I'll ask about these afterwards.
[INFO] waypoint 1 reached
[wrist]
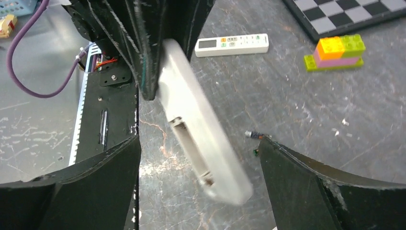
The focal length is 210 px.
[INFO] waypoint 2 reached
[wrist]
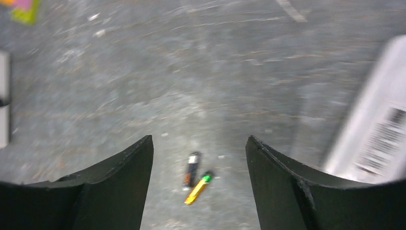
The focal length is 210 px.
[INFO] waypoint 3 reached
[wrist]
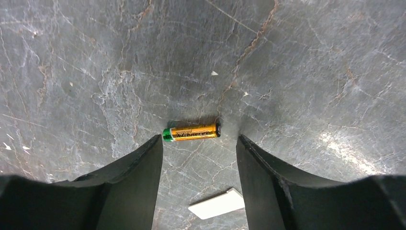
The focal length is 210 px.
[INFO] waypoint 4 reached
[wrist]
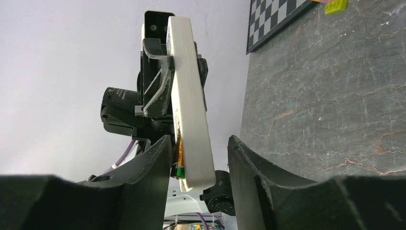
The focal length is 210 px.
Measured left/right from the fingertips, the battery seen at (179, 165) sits 1.4 cm left.
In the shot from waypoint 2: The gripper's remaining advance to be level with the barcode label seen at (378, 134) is 1.0 cm.
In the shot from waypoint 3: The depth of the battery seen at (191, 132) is 15.1 cm.
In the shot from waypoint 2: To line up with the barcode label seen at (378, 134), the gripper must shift right.
